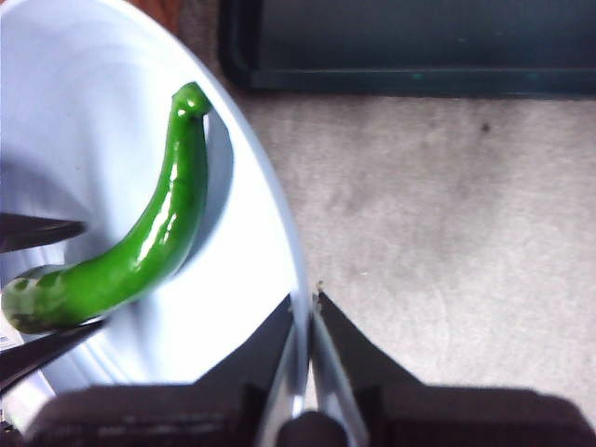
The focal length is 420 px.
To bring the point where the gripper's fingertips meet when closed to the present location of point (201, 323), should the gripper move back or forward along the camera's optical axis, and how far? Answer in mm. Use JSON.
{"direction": "forward", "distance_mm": 46}

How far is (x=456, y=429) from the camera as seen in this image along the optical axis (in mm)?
53

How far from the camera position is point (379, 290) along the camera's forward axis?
8.85 inches

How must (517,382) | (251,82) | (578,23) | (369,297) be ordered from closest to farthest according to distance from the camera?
(578,23) → (517,382) → (369,297) → (251,82)

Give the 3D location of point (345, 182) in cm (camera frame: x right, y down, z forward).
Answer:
(2.2, -2.2, 23.0)

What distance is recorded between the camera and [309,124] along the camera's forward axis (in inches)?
9.37

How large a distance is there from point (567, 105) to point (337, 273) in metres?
0.14

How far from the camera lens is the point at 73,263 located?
202 millimetres

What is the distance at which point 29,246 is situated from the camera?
18.2 cm

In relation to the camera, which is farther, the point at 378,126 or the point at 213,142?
the point at 378,126

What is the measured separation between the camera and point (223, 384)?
0.258 ft

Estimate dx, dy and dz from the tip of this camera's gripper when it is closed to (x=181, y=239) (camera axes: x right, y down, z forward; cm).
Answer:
(-4.6, -2.3, 3.1)

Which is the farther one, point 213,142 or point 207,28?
point 207,28

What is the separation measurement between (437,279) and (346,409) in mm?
139

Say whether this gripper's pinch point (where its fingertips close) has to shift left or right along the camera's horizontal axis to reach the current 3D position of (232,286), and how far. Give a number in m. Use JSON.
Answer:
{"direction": "left", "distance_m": 0.028}

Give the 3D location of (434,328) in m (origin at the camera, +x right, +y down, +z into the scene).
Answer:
(0.064, 0.053, 0.211)

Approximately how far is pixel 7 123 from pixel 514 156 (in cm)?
21.9

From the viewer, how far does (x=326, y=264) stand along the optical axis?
0.24 m

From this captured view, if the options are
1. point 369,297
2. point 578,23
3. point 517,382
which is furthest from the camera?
point 369,297

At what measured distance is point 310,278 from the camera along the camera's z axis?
0.25m

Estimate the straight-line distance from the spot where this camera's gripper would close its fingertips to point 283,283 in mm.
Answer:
18

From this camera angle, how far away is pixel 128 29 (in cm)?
14.0

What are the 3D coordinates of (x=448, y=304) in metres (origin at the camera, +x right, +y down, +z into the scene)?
(0.070, 0.041, 0.206)

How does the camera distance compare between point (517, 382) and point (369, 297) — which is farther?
point (369, 297)

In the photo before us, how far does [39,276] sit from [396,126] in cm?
18.0

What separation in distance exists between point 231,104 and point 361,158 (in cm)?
12.5

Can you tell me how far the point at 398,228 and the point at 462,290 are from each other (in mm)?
43
